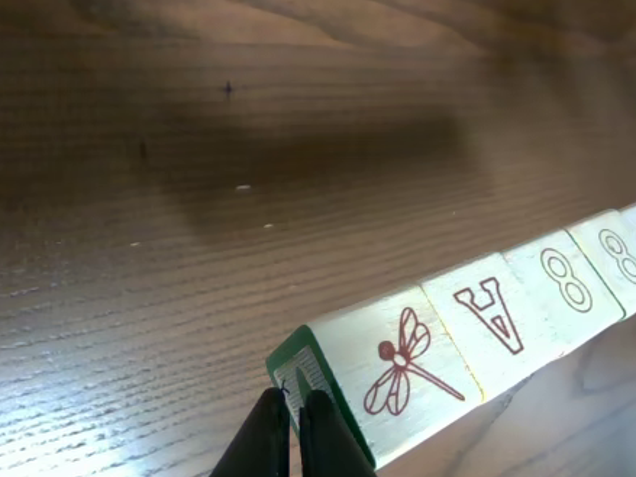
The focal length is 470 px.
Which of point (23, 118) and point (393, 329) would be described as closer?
point (393, 329)

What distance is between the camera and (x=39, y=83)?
134 millimetres

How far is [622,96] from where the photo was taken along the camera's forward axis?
34.0 cm

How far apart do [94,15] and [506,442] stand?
0.973ft

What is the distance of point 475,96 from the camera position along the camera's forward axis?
24.8cm

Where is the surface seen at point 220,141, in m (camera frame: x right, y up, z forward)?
(-0.035, 0.035, 0.168)

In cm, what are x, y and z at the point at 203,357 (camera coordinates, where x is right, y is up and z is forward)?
(-4.2, -4.3, 16.7)

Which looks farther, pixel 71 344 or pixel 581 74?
pixel 581 74

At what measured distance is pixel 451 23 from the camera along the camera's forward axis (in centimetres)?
23.5

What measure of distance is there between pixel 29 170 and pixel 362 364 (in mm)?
111

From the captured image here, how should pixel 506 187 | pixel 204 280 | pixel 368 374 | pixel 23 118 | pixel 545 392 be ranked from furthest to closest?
pixel 545 392 > pixel 506 187 > pixel 204 280 > pixel 23 118 > pixel 368 374

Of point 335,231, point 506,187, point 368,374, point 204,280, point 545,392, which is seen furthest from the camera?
point 545,392

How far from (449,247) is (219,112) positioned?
13.5 cm

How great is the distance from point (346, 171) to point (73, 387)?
0.429ft

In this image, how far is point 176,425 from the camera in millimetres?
163

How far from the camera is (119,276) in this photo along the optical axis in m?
0.149

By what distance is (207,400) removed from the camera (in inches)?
6.66

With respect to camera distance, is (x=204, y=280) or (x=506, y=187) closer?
(x=204, y=280)

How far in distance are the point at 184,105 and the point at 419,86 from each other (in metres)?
0.116

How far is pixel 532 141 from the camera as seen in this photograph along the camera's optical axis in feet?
0.917

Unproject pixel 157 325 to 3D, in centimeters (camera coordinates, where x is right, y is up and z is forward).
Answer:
(-5.5, -3.0, 15.7)

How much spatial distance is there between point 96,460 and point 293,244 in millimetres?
102

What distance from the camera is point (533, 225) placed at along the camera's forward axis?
285mm
